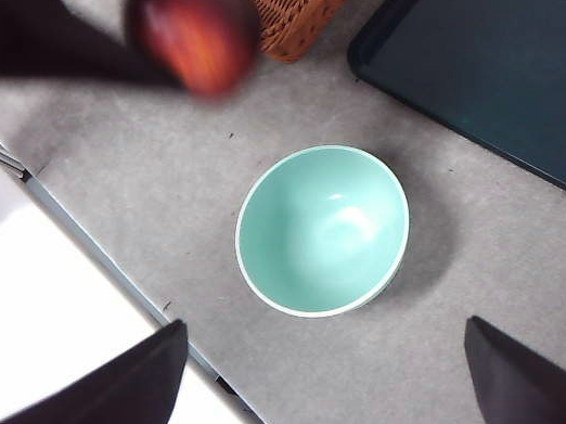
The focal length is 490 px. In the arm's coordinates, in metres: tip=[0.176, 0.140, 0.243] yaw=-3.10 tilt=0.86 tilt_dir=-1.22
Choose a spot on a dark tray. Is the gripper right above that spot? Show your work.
Dark tray: pixel (532, 55)
Going straight down, the gripper lands at: (440, 401)
Offset right in the picture ≈ 0.093 m
Offset up in the picture ≈ 0.246 m
Picture right, in the arm's axes = (cos(yaw), sin(yaw)) = (cos(-3.10), sin(-3.10)) = (-0.999, -0.042)
Picture up, in the arm's axes = (-sin(yaw), cos(yaw)) = (0.042, -0.999)
Move = offset right × picture right + offset up × picture up = 0.093 × (-0.999, -0.042) + 0.246 × (0.042, -0.999) = (-0.083, -0.250) m
New position = tip + move = (0.176, 0.140) + (-0.083, -0.250) = (0.093, -0.110) m
Distance to move = √((-0.083)² + (-0.250)²) = 0.263 m
Lined up (within 0.02 m)? 0.263 ≥ 0.02, so no
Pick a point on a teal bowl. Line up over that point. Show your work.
Teal bowl: pixel (323, 223)
Going straight down, the gripper lands at: (440, 401)
Offset right in the picture ≈ -0.077 m
Offset up in the picture ≈ 0.131 m
Picture right, in the arm's axes = (cos(yaw), sin(yaw)) = (cos(-3.10), sin(-3.10)) = (-0.999, -0.042)
Picture up, in the arm's axes = (-sin(yaw), cos(yaw)) = (0.042, -0.999)
Move = offset right × picture right + offset up × picture up = -0.077 × (-0.999, -0.042) + 0.131 × (0.042, -0.999) = (0.082, -0.128) m
New position = tip + move = (0.176, 0.140) + (0.082, -0.128) = (0.258, 0.012) m
Distance to move = √(0.082² + (-0.128)²) = 0.152 m
Lined up before moving (within 0.02 m)? 0.152 ≥ 0.02, so no
